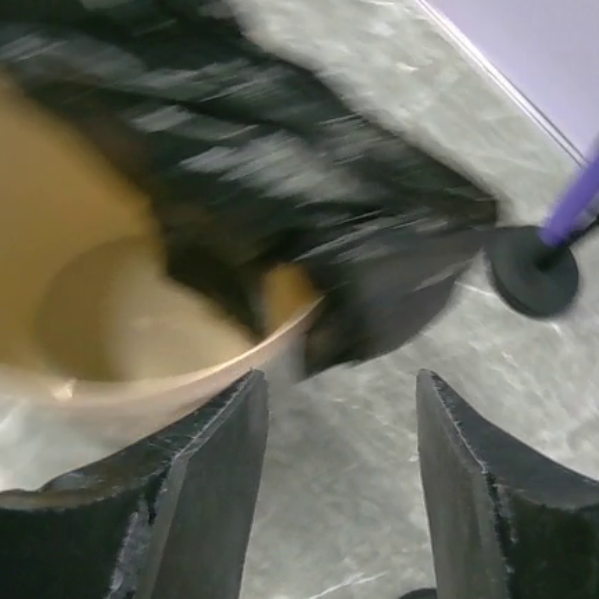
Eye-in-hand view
In the gripper's forward direction, the gap from the tips to the trash bag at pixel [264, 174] measures 11.4 centimeters.
Lining my fingers up with the trash bag takes a sideways move of 3.7 centimeters to the left.
